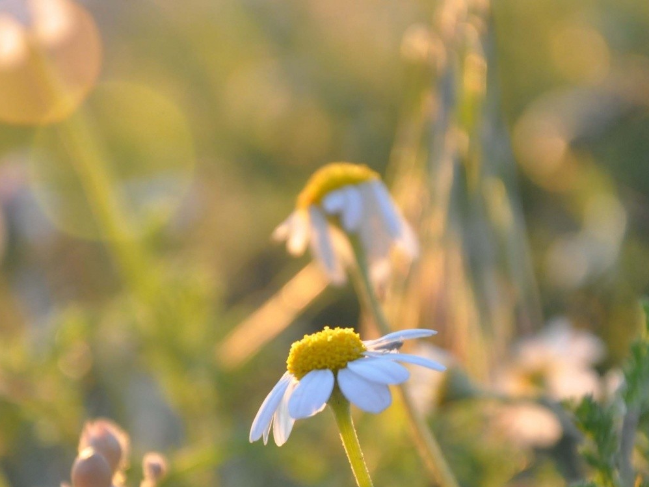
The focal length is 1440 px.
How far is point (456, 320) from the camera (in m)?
0.204
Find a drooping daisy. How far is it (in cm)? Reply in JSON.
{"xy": [339, 371], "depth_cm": 13.1}
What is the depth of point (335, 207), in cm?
16.4
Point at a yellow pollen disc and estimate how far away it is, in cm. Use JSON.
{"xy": [332, 181], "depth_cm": 16.5}
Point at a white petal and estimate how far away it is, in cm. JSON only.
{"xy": [324, 246], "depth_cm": 16.9}
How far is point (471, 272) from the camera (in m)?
0.202
